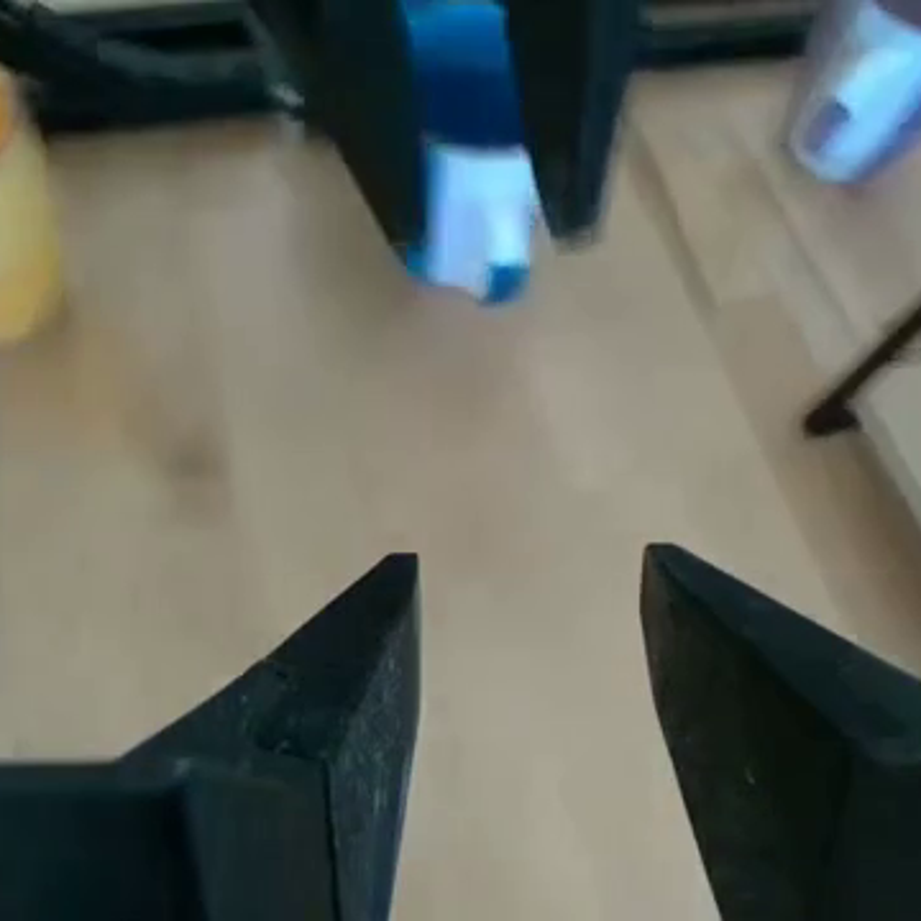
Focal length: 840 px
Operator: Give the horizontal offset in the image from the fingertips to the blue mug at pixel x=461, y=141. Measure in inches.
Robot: Left by 0.2 inches
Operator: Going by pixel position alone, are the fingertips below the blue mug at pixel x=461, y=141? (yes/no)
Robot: Yes
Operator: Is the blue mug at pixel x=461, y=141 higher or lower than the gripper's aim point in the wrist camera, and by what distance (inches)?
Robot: Up by 2.3 inches
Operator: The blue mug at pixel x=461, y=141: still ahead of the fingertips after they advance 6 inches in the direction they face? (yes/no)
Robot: Yes
